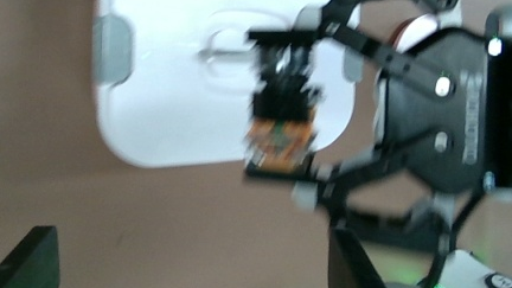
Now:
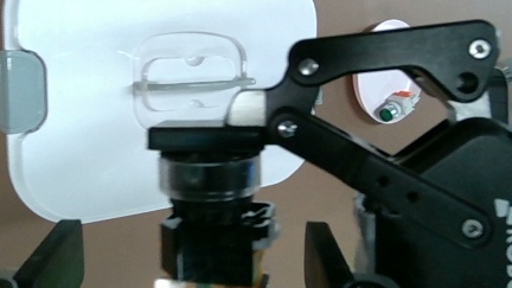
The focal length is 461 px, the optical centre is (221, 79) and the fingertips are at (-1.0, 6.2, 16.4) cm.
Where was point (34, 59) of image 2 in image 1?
[126, 23]
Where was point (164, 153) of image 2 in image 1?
[257, 42]
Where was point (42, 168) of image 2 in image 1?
[127, 116]
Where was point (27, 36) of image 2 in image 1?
[121, 4]
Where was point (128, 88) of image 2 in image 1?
[196, 54]
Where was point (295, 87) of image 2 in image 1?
[338, 5]
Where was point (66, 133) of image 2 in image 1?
[147, 87]
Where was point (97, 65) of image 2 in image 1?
[173, 33]
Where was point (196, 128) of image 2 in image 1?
[274, 32]
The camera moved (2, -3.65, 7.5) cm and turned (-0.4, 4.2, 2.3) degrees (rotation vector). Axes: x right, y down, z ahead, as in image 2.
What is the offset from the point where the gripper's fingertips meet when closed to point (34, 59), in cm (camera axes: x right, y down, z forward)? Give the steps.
In image 1: (126, 23)
Lens distortion: small
With the camera's turn undone = (126, 23) rotated by (0.4, -4.2, -2.3) degrees = (88, 23)
Shift in x = 88 - 34 = 54 px
Pixels from centre = 88 - 221 = -133 px
Depth = (focal length * move right - pixels from centre * move ahead) / shift = (461 * 2 - (-133) * 7.5) / 54 = (922 - (-997.5)) / 54 = 1919.5 / 54 = 35.5 cm
Right of the camera = (x - centre x) * depth / focal length = (34 - 221) * 35.5 / 461 = -14.4 cm
Down from the camera = (y - centre y) * depth / focal length = (59 - 79) * 35.5 / 461 = -1.5 cm
Offset = (right, down, depth) - fingertips = (-14.4, -1.5, 35.5) - (-1.0, 6.2, 16.4) = (-13.4, -7.7, 19.1) cm
Would the fingertips close on that exact spot? no
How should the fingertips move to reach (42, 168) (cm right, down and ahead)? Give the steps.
In image 1: (127, 116)
Lens distortion: small
With the camera's turn undone = (127, 116) rotated by (0.4, -4.2, -2.3) degrees = (93, 118)
Shift in x = 93 - 42 = 51 px
Pixels from centre = 93 - 221 = -128 px
Depth = (focal length * move right - pixels from centre * move ahead) / shift = (461 * 2 - (-128) * 7.5) / 51 = (922 - (-960)) / 51 = 1882 / 51 = 36.9 cm
Right of the camera ≈ -14.5 cm
Down from the camera ≈ 7.2 cm
Offset = (right, down, depth) - fingertips = (-14.5, 7.2, 36.9) - (-1.0, 6.2, 16.4) = (-13.5, 1.0, 20.5) cm
Would the fingertips close on that exact spot? no
